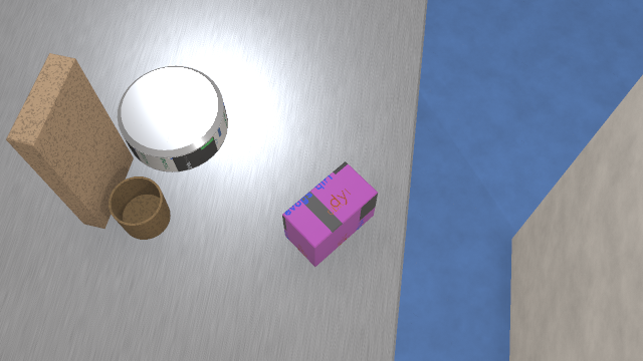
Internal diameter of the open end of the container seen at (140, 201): 37 millimetres
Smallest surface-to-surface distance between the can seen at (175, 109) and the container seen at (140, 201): 20 millimetres
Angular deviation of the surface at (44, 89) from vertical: 90°
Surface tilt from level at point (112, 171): 90°
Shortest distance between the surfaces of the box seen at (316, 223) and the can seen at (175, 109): 91 millimetres
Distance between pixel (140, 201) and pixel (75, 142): 94 millimetres
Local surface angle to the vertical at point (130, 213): 89°
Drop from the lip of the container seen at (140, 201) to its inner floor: 28 millimetres
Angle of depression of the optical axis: 65°
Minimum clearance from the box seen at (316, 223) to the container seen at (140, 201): 91 millimetres
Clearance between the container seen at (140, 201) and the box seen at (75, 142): 8 millimetres
